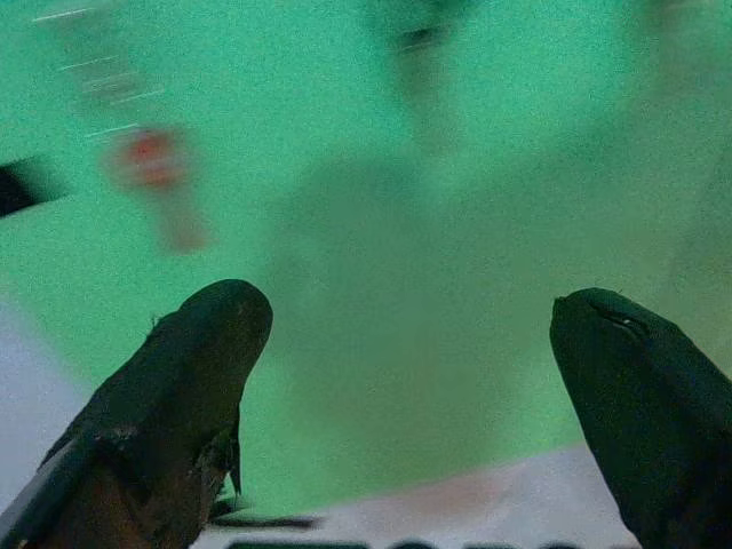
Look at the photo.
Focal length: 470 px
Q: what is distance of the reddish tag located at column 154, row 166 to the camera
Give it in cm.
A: The camera is separated from the reddish tag located at column 154, row 166 by 17.2 centimeters.
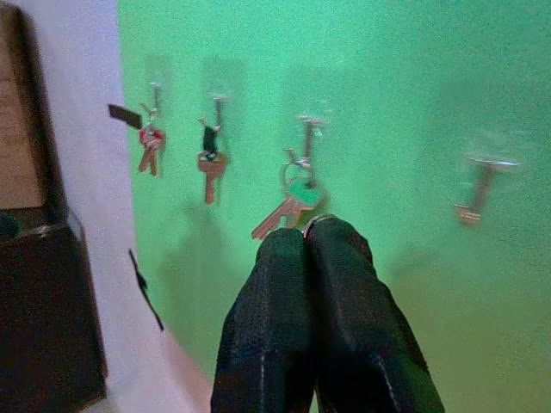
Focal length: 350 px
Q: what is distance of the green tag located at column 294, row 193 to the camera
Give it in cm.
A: The camera is separated from the green tag located at column 294, row 193 by 17.9 centimeters.
